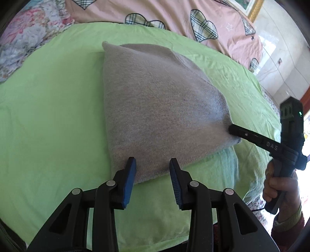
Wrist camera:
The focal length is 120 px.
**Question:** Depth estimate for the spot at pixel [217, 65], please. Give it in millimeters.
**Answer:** 460mm

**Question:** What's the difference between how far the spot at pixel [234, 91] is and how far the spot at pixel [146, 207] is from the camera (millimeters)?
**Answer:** 259mm

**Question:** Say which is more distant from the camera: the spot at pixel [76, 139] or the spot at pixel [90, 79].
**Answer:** the spot at pixel [90, 79]

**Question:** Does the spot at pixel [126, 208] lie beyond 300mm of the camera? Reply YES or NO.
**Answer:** NO

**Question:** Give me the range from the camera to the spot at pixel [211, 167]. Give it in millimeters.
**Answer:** 180mm

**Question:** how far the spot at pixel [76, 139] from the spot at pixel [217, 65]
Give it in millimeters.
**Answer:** 622mm

